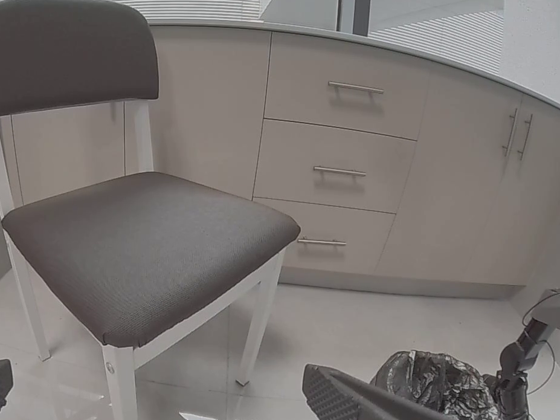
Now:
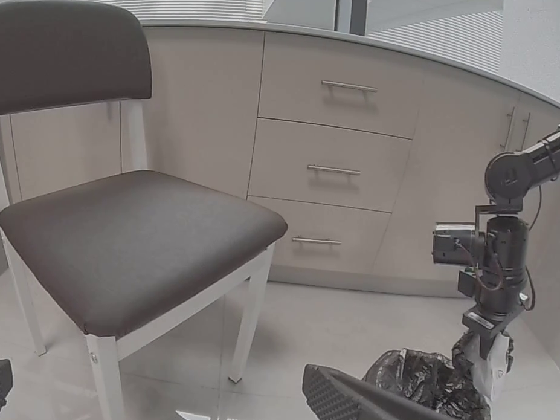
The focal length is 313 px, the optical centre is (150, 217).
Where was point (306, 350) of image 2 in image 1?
[312, 352]
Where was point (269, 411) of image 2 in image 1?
[277, 413]
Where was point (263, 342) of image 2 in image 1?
[269, 344]
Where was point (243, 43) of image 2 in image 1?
[249, 43]
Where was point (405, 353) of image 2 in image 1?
[414, 355]
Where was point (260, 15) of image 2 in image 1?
[257, 15]
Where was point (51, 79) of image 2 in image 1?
[57, 78]
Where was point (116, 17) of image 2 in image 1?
[123, 15]
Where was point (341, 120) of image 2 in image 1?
[347, 121]
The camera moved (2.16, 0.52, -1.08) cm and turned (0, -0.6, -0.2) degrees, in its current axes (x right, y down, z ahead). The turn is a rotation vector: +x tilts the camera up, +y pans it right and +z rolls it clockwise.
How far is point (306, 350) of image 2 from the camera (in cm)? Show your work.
In image 1: (312, 352)
Lens distortion: too large to triangulate
Estimated depth ≈ 77.3 cm
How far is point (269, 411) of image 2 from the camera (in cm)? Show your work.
In image 1: (277, 413)
Lens distortion: too large to triangulate
Estimated depth ≈ 61.9 cm
